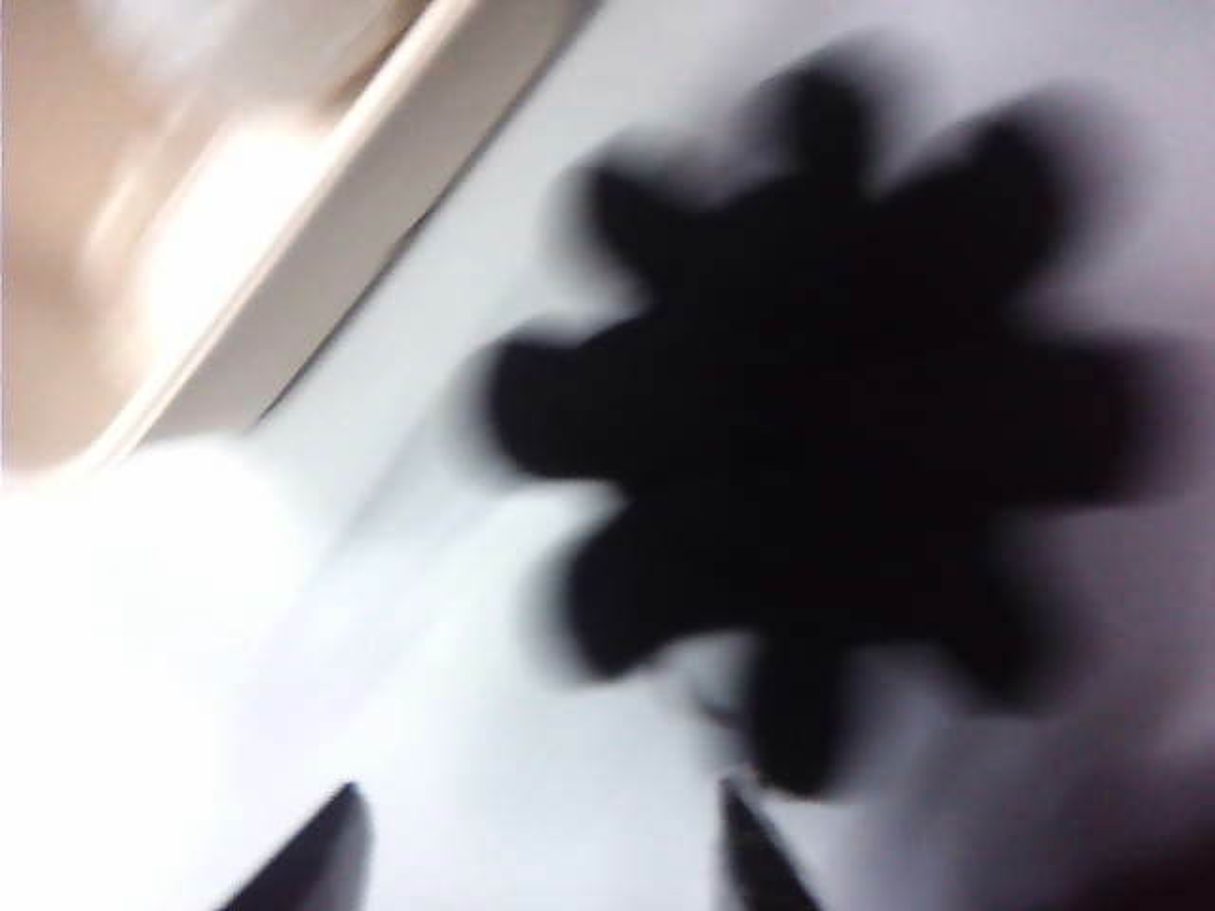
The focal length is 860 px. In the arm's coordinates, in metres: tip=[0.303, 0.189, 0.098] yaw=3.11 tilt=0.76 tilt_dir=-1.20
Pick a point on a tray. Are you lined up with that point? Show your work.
Tray: pixel (380, 190)
Spot straight below the gripper: (701, 705)
Gap right in the image ≈ -0.053 m
Gap up in the image ≈ 0.092 m
Image right, in the arm's axes = (cos(yaw), sin(yaw)) = (cos(3.11), sin(3.11)) = (-1.000, 0.032)
Image up, in the arm's axes = (-sin(yaw), cos(yaw)) = (-0.032, -1.000)
Move = gap right × image right + gap up × image up = -0.053 × (-1.000, 0.032) + 0.092 × (-0.032, -1.000) = (0.050, -0.094) m
Target = tip + move = (0.303, 0.189) + (0.050, -0.094) = (0.353, 0.095) m
Distance to move = √(0.050² + (-0.094)²) = 0.106 m
Lined up (within 0.02 m)? 0.106 ≥ 0.02, so no
